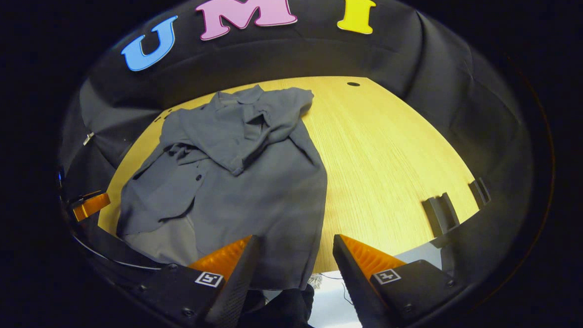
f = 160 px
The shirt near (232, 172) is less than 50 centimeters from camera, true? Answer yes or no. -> Yes
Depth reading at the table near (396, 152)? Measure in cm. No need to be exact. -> Approximately 25 centimeters
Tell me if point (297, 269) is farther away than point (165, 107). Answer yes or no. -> No
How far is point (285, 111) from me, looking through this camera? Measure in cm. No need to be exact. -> Approximately 30 centimeters
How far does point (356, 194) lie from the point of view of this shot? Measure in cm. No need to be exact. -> Approximately 21 centimeters
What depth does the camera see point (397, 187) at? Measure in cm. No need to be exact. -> Approximately 20 centimeters
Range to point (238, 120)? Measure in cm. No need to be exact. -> Approximately 31 centimeters
